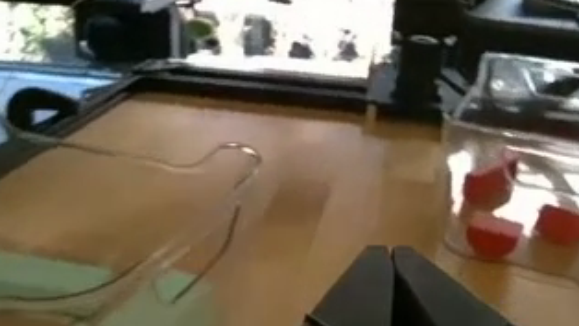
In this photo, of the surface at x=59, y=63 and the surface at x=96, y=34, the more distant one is the surface at x=59, y=63.
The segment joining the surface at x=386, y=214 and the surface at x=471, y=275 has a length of 10.6 cm.
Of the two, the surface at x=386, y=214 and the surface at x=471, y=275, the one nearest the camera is the surface at x=471, y=275.
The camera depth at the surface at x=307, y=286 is 41.9 cm.
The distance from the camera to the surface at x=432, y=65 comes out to 72.6 cm.
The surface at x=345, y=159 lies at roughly 63.7 cm from the camera.
